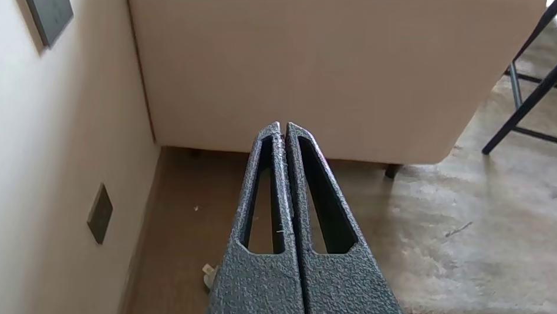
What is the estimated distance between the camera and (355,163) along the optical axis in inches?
51.93

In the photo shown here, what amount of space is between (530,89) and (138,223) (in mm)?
1673

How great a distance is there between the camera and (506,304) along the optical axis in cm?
106.5

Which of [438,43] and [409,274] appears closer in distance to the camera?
[438,43]

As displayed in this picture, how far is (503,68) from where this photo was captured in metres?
0.91

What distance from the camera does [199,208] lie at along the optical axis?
44.66 inches

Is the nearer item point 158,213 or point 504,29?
point 504,29

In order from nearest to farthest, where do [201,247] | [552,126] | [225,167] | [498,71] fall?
[498,71]
[201,247]
[225,167]
[552,126]

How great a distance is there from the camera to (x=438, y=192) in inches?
50.61

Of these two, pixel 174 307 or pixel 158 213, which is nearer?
pixel 174 307

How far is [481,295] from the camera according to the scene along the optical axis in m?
1.07

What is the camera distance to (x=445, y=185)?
130.9cm

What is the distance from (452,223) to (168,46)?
97.1 centimetres

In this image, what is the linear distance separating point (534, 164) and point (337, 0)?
1.08 m

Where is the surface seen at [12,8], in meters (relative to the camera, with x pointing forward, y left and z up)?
(0.381, 0.281, 0.156)

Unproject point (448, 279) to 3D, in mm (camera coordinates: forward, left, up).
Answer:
(1091, -466, -337)

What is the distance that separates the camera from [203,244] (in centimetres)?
106.5

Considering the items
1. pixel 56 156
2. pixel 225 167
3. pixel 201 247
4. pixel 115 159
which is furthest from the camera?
pixel 225 167

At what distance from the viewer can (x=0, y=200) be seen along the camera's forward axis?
389 millimetres

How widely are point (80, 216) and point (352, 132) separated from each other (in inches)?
27.68

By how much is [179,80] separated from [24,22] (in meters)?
0.50

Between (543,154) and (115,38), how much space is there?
4.907 ft

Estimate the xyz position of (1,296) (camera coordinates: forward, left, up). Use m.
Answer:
(0.406, 0.312, -0.157)
